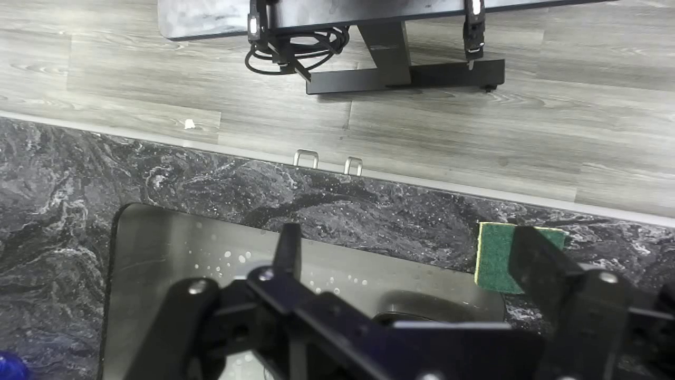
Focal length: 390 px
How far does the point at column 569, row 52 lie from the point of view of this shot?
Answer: 1.22 metres
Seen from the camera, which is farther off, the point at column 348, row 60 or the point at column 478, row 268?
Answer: The point at column 348, row 60
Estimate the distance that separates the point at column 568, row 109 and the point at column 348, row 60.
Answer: 0.73 metres
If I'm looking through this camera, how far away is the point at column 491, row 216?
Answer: 0.42 metres
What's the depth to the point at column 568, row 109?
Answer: 1.24 metres
